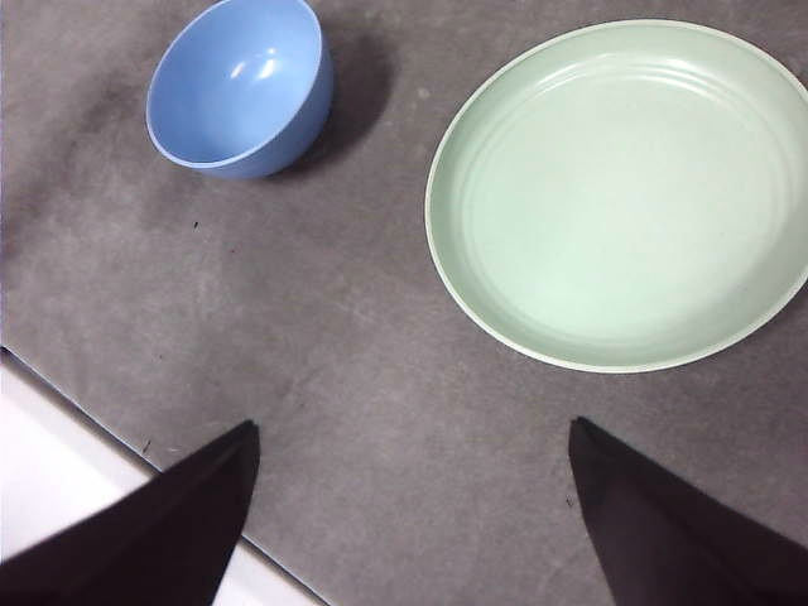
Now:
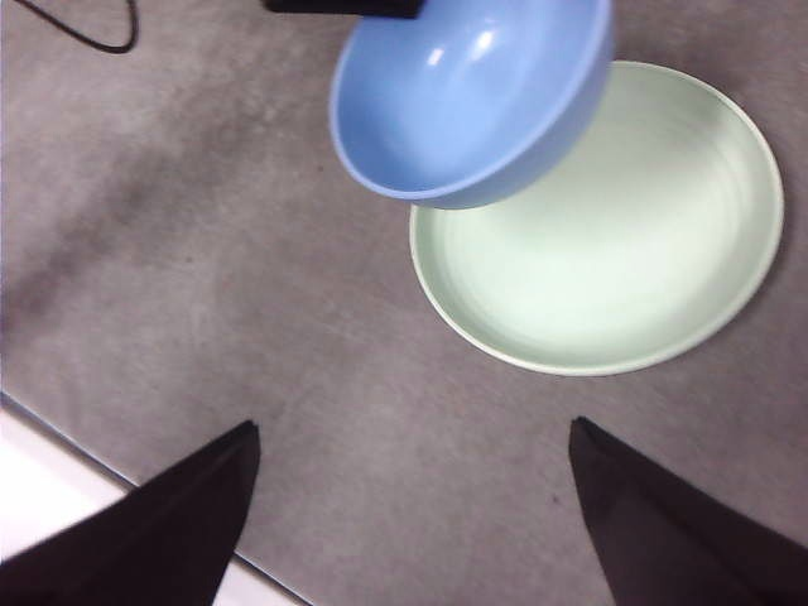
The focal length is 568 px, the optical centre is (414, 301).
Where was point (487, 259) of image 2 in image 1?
[509, 238]
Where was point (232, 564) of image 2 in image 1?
[238, 547]
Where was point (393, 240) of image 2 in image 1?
[408, 212]
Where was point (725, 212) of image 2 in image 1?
[777, 197]
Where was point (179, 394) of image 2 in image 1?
[185, 366]
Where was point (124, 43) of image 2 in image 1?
out of view
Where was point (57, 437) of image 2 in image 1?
[64, 402]
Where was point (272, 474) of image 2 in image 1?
[276, 454]
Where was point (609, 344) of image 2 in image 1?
[636, 339]
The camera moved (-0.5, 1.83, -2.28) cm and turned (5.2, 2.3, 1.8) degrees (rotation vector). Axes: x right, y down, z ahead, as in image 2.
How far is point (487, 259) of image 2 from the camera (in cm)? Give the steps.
In image 1: (509, 238)
Lens distortion: small
With the camera's turn undone = (509, 238) rotated by (-5.2, -2.3, -1.8) degrees = (484, 287)
Shift in y = 287 - 259 = 28 px
Pixels from centre = 287 - 301 = -14 px
Depth = (focal length * move down - pixels from centre * move ahead) / shift = (568 * 1.83 - (-14) * (-2.28)) / 28 = (1039.44 - 31.92) / 28 = 1007.52 / 28 = 36.0 cm
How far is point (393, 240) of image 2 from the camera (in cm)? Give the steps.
In image 1: (408, 212)
Lens distortion: small
With the camera's turn undone = (408, 212) rotated by (-5.2, -2.3, -1.8) degrees = (383, 265)
Shift in y = 265 - 240 = 25 px
Pixels from centre = 265 - 301 = -36 px
Depth = (focal length * move down - pixels from centre * move ahead) / shift = (568 * 1.83 - (-36) * (-2.28)) / 25 = (1039.44 - 82.08) / 25 = 957.36 / 25 = 38.3 cm
